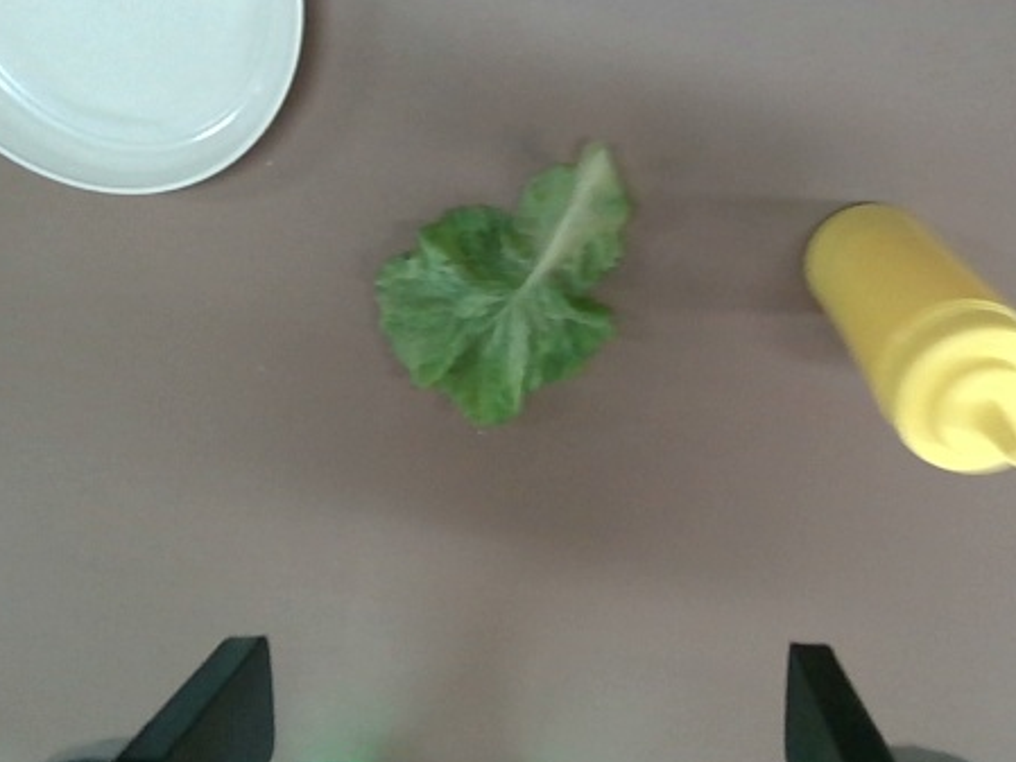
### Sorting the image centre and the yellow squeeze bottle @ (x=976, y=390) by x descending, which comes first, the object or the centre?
The object

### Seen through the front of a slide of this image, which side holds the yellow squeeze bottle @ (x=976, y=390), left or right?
Right

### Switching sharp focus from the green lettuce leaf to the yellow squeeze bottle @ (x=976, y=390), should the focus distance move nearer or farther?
Nearer

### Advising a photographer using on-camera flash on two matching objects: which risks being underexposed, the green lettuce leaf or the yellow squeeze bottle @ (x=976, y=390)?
The green lettuce leaf

